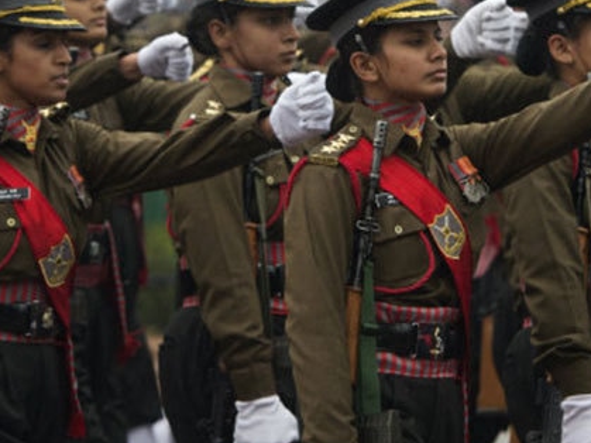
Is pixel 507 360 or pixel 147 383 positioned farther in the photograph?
pixel 147 383

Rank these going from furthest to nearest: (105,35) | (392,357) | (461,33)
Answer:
1. (105,35)
2. (461,33)
3. (392,357)

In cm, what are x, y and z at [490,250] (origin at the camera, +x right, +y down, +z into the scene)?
(94, 14, 2089)

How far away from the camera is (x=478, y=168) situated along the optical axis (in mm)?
13540

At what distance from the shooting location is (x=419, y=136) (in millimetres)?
13363

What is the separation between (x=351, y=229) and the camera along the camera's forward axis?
1287 cm

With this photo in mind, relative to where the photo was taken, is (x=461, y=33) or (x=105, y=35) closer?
(x=461, y=33)

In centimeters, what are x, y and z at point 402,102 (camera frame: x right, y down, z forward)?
(33, -37, 1348)

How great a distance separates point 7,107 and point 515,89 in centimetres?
373

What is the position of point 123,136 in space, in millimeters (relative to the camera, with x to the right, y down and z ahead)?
(-575, -285, 14403)

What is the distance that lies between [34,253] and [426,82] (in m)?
1.37

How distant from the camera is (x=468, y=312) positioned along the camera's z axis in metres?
13.2

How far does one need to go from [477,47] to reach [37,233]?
234cm

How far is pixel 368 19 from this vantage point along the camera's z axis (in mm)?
13520

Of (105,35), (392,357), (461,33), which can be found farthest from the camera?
(105,35)

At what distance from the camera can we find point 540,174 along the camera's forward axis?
1469 centimetres

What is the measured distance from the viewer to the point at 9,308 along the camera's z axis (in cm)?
1367

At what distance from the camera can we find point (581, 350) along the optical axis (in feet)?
47.0

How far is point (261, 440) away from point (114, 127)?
3640 mm

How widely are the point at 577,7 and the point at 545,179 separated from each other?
2.46ft

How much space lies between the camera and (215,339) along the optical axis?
15658 millimetres

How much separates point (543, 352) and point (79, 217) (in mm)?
1630

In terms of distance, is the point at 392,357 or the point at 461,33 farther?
the point at 461,33
